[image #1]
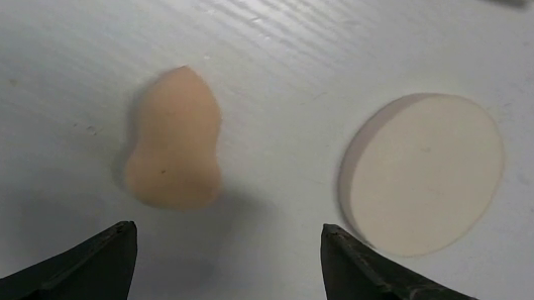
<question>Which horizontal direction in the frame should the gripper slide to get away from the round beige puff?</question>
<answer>left</answer>
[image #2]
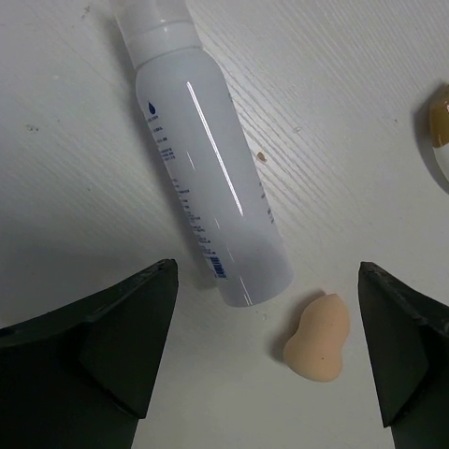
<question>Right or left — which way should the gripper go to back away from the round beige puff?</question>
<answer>left</answer>
